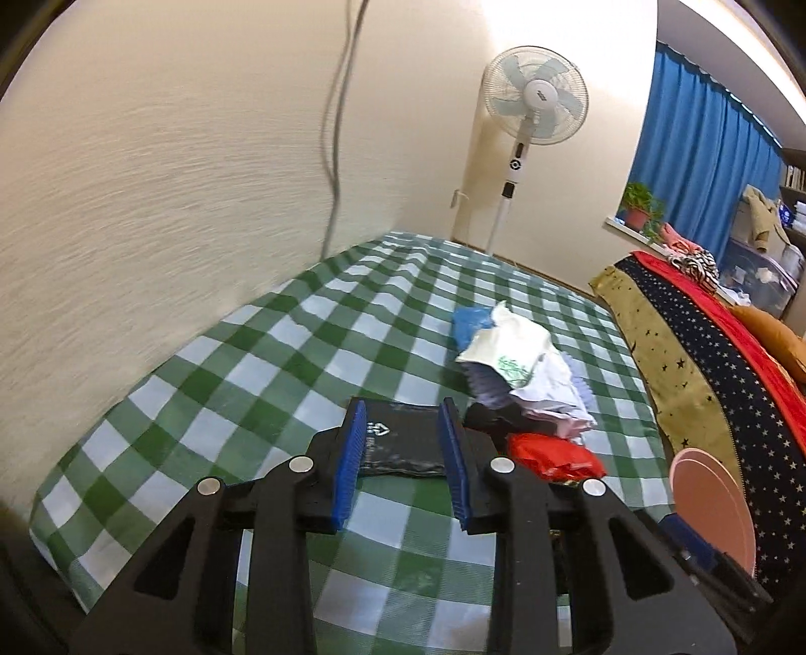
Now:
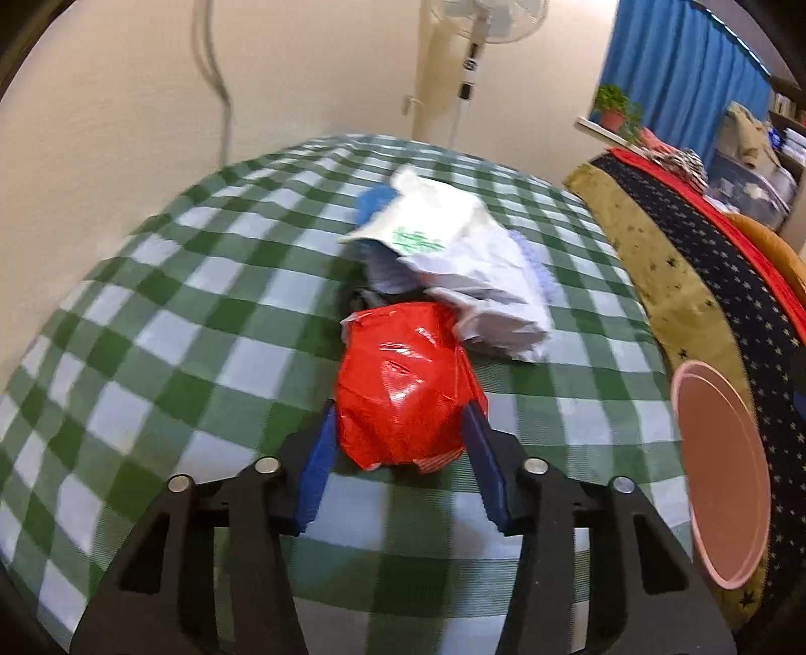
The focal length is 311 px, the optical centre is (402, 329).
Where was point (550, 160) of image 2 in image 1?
[578, 259]
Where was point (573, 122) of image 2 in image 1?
[601, 222]
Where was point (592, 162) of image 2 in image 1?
[617, 265]
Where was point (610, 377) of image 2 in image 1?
[625, 462]
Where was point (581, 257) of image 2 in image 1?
[608, 370]
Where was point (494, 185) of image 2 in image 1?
[542, 302]
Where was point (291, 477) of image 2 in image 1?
on the gripper
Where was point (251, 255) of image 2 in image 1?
[376, 355]
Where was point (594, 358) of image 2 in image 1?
[615, 449]
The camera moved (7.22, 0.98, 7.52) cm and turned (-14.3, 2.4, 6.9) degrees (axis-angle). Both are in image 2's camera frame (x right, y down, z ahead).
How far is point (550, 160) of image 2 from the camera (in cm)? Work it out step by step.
Match in image 1: (578, 259)
Lens distortion: too large to triangulate
Depth ≈ 121.9 cm
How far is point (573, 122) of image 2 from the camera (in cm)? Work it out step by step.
Match in image 1: (601, 222)
Lens distortion: too large to triangulate
Depth ≈ 104.6 cm
